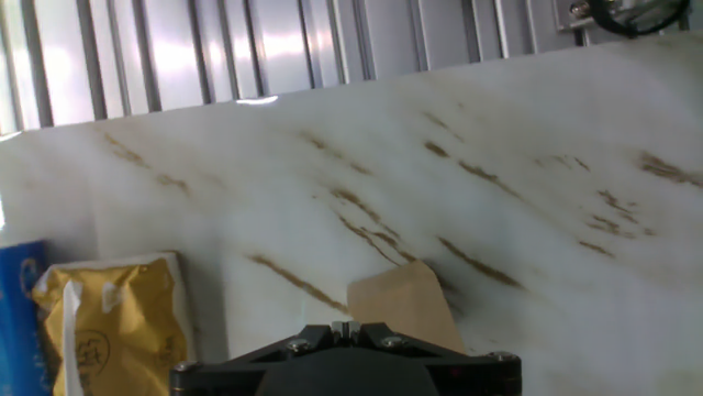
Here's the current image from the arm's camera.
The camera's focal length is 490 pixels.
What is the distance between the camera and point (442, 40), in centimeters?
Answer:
36.8 centimeters
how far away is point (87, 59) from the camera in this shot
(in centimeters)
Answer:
36.2 centimeters
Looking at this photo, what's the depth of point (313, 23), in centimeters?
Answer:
36.6 centimeters
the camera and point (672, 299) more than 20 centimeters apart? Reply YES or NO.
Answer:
YES
